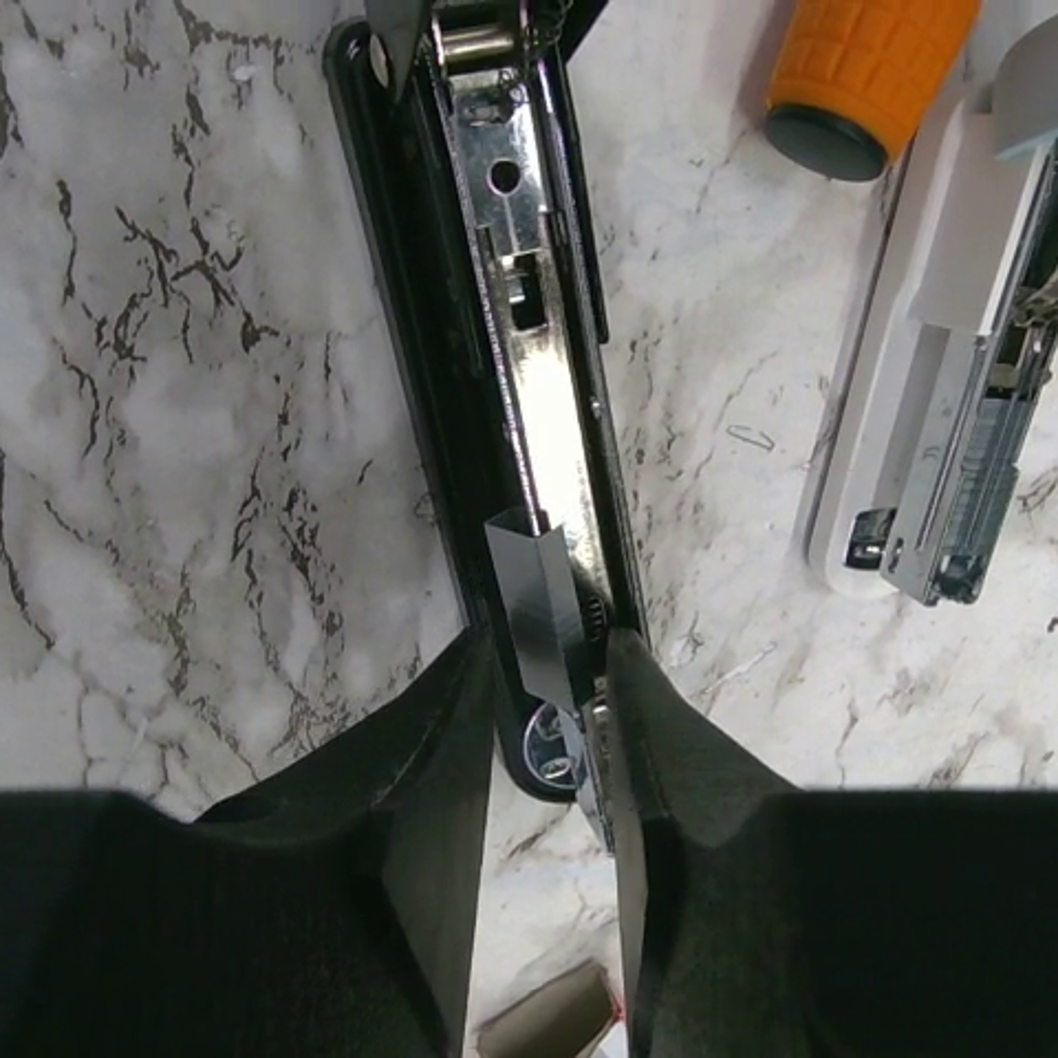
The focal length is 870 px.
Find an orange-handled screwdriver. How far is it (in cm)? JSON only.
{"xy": [862, 65], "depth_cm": 12.8}
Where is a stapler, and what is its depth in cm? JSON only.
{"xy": [1039, 164], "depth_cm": 14.3}
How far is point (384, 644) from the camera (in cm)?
16.7
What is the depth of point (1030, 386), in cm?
16.6
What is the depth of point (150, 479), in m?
0.139
